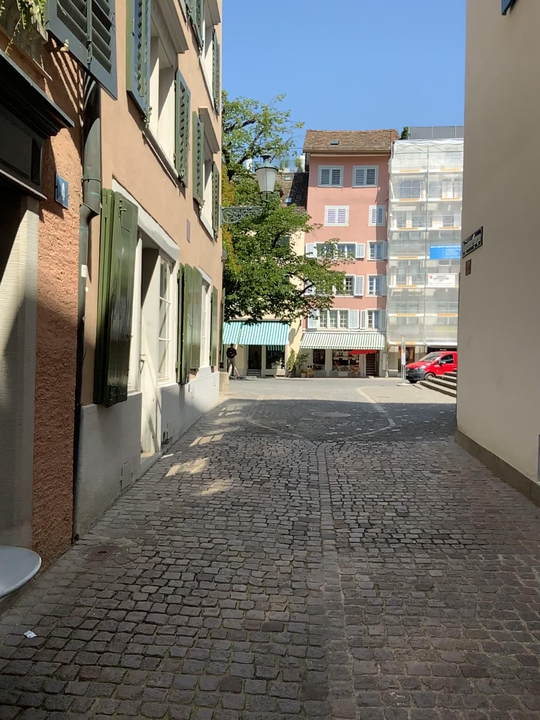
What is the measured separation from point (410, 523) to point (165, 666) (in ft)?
7.79

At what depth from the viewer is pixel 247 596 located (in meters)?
3.18

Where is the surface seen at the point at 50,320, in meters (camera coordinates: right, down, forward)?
(-1.26, -0.21, 3.43)

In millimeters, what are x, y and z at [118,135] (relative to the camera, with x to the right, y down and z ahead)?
(-1262, -1839, 4969)

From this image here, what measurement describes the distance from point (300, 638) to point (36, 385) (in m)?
1.88

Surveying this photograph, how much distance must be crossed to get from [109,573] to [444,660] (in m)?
1.84

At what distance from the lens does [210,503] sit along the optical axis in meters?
4.80

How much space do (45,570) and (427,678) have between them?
212 cm

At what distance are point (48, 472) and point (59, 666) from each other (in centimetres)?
123

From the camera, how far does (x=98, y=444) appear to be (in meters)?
4.50

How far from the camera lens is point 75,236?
3.70 m

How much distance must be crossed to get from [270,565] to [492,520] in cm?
185

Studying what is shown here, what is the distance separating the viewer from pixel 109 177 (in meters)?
4.62

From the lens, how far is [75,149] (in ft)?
12.0

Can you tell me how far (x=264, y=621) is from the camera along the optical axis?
9.57 ft

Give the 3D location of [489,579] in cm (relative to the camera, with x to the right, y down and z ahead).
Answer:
(124, 126, 341)

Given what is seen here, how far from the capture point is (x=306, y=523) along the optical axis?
4.37 m

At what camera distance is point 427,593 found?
324cm
